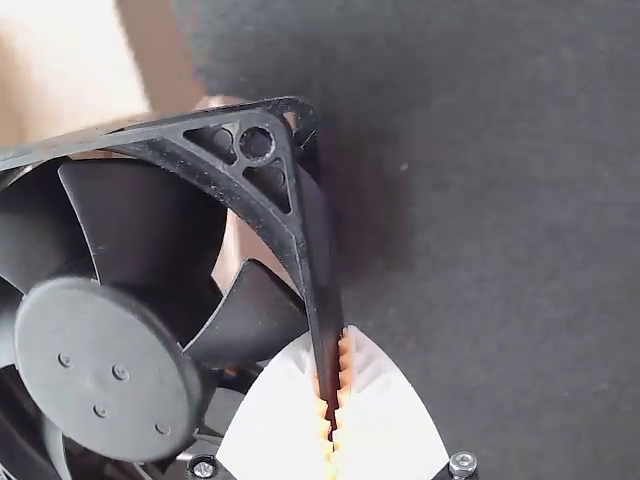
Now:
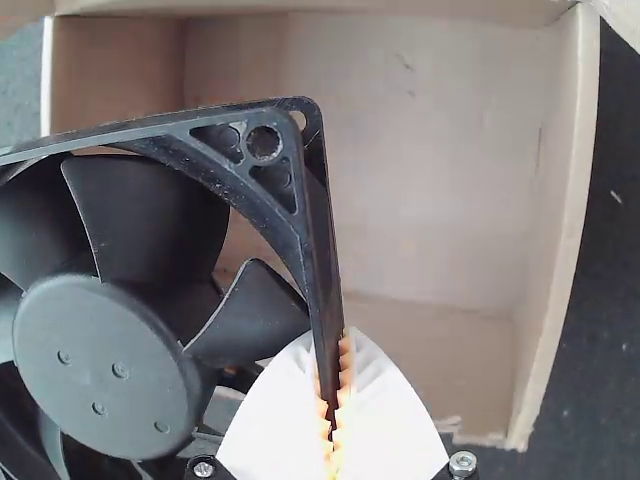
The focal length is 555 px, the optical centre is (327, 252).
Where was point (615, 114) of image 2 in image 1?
[343, 150]
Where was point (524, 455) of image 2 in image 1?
hidden
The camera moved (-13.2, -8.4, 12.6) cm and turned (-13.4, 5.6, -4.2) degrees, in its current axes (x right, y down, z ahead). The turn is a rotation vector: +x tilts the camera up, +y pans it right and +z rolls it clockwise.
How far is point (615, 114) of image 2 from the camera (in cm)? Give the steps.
Same point in image 1: (343, 150)
Lens distortion: too large to triangulate
Depth by eye: about 18.8 cm
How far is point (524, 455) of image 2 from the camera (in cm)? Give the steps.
Same point in image 1: hidden, so can't triangulate
Depth by eye: about 24.6 cm
